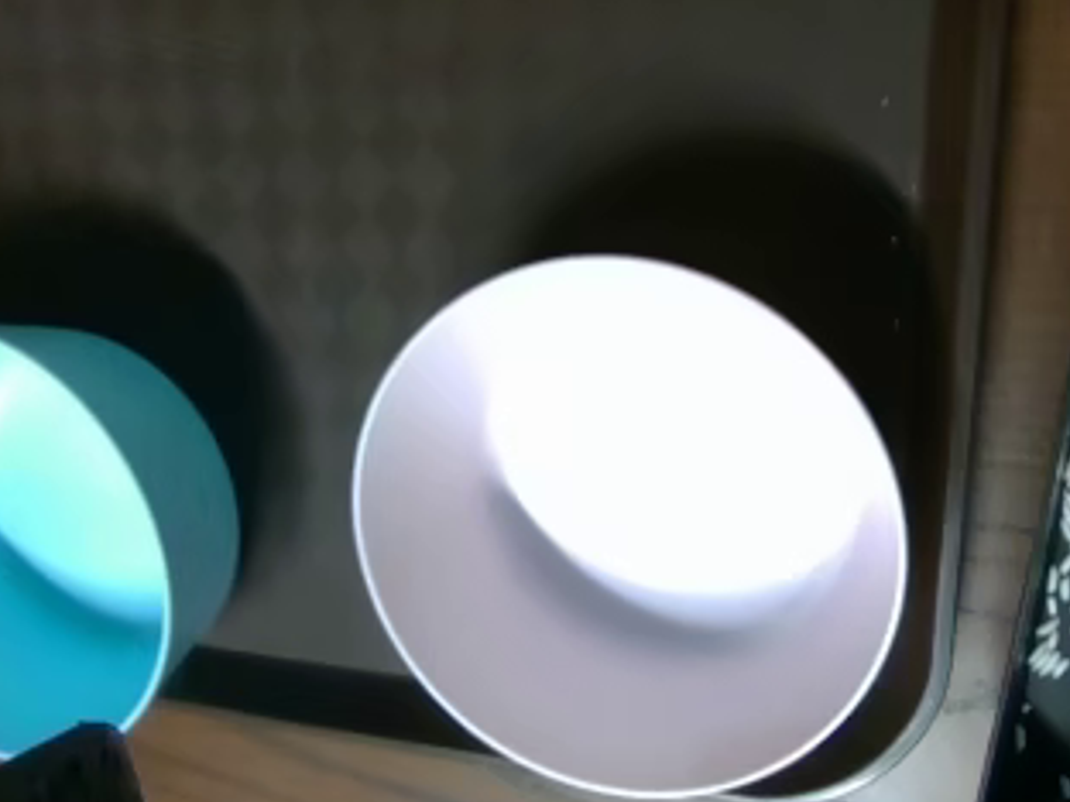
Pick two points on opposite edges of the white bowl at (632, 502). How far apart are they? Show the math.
Real span ≈ 11.9 cm
Edges: (428, 325), (831, 727)
Span in pixels = √((831 - 428)² + (727 - 325)²) = 569 px
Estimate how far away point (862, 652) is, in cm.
23.1
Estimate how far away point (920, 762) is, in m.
0.282
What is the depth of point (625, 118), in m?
0.257
